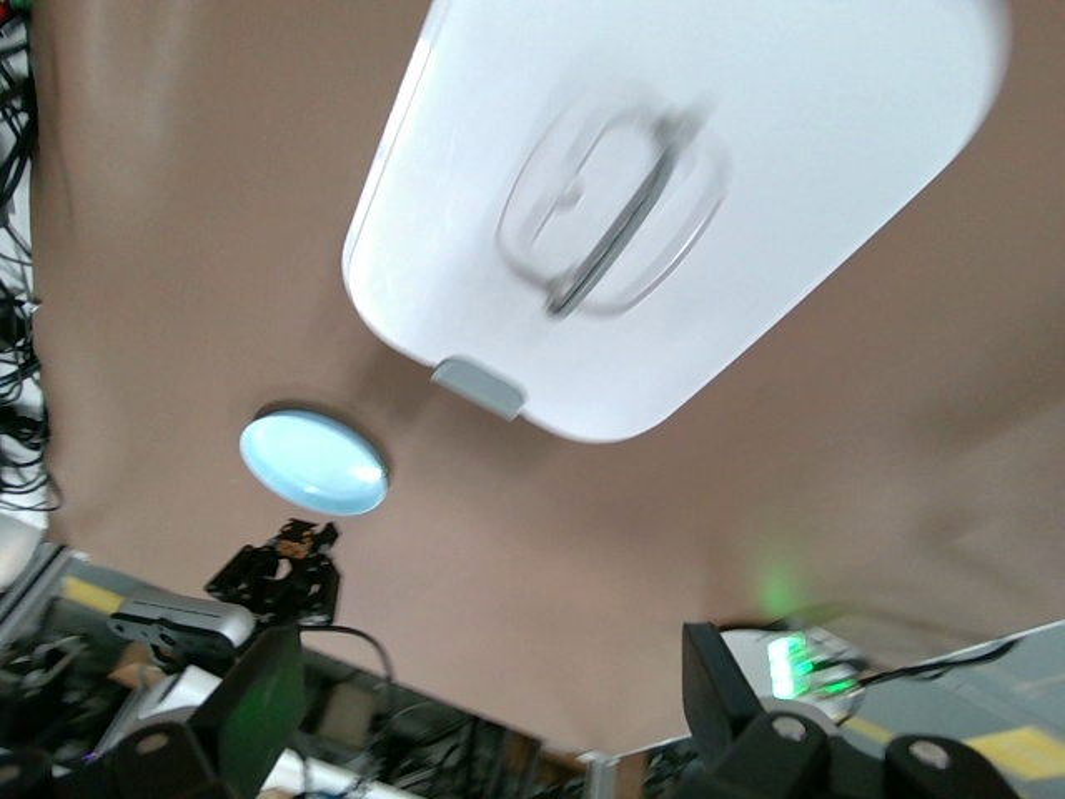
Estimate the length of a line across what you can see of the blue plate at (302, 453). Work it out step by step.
Physical size ≈ 18.5 cm
Edge pixels: (244, 433), (386, 490)
Size in pixels = √((386 - 244)² + (490 - 433)²) = 153 px
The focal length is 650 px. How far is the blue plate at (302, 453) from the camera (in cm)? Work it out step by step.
Distance from the camera = focal length · physical size / size in pixels = 650 · 18.5 / 153 = 78.6 cm
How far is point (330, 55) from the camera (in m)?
0.458
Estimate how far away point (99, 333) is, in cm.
72.7
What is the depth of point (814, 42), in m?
0.267
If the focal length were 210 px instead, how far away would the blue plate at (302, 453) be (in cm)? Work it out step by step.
Distance from the camera = focal length · physical size / size in pixels = 210 · 18.5 / 153 = 25.4 cm
